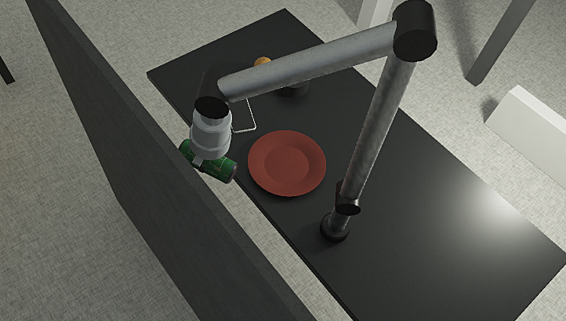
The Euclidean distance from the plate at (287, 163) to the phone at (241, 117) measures 0.2 meters.
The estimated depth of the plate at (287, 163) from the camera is 1.3 meters.
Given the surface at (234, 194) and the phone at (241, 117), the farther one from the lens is the surface at (234, 194).
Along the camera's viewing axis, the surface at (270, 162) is 1.3 meters out.
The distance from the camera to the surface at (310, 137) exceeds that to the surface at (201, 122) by 0.5 meters.
